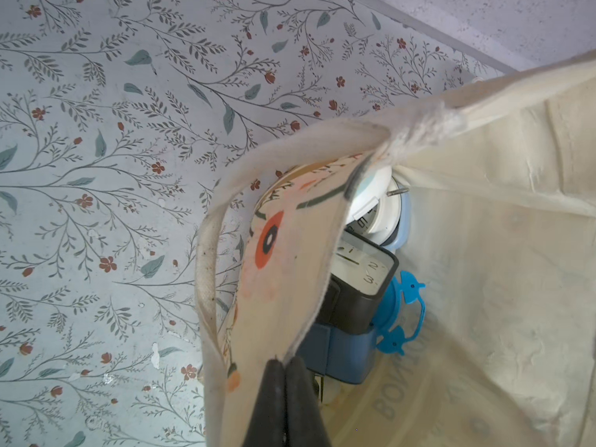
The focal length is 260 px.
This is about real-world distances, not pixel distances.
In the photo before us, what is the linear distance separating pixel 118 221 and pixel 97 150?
8.5 cm

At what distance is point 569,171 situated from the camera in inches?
6.23

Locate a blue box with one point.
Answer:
(341, 352)

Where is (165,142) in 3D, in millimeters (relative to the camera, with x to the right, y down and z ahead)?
(-173, -99, 336)

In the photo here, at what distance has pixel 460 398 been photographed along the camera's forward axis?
0.27 m

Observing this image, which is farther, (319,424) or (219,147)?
(219,147)

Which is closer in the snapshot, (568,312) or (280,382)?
(280,382)

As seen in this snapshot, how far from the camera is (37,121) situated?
0.965 ft

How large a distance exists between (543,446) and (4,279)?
54.3 centimetres

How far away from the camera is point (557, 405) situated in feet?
0.75

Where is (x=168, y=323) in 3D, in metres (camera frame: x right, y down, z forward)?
(-0.166, 0.119, 0.331)

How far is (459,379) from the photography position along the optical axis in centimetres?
28.5

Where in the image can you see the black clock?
(363, 271)

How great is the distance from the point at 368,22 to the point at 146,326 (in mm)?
538

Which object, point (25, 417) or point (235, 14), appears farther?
point (235, 14)

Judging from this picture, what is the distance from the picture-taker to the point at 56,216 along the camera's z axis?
11.70 inches

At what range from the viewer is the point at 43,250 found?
292 millimetres

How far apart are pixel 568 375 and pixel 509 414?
0.06 m

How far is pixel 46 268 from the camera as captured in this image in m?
0.29
